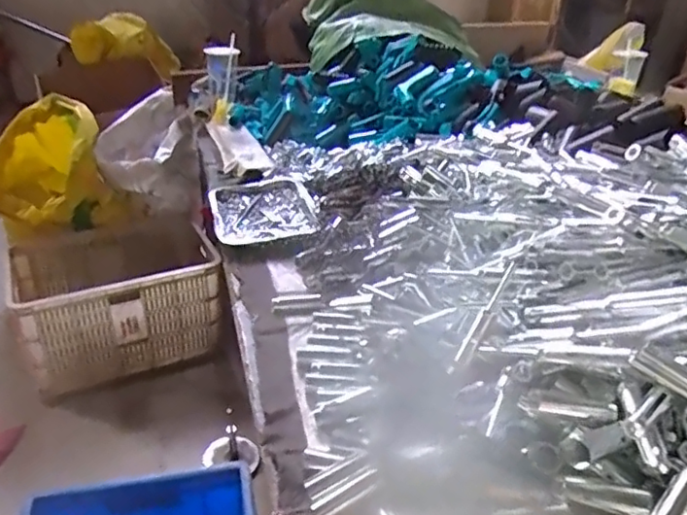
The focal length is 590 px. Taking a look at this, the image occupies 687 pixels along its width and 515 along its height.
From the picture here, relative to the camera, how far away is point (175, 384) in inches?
64.33

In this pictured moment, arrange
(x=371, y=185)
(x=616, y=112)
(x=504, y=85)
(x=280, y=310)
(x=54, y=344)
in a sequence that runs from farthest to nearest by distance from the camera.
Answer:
(x=54, y=344)
(x=504, y=85)
(x=371, y=185)
(x=616, y=112)
(x=280, y=310)

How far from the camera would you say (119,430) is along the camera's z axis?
160.4 cm

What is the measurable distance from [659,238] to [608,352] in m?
0.153

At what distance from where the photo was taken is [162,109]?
6.336 feet

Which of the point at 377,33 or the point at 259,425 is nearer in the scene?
the point at 259,425

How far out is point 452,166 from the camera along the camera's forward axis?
1.060m

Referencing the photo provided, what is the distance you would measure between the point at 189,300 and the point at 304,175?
0.524m

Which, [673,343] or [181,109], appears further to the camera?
[181,109]

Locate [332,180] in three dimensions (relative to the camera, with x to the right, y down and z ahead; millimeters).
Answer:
(-23, -156, 1183)

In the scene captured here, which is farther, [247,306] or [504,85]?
[504,85]

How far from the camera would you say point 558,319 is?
57.5cm

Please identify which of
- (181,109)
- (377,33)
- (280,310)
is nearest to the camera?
(280,310)

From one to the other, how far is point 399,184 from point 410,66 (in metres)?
0.505

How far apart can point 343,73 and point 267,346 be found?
100.3 centimetres

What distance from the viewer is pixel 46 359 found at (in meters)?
1.491

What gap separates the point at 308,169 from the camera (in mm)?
1291

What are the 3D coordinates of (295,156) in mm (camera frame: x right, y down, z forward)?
(-112, -234, 1357)

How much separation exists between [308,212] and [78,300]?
67.2 cm

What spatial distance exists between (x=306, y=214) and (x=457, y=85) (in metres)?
0.502

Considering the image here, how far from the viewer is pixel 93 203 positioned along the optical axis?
1.695m

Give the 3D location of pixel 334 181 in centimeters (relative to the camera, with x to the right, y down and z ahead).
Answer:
(-1.9, -15.2, 117.1)

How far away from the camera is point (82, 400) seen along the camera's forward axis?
5.169ft
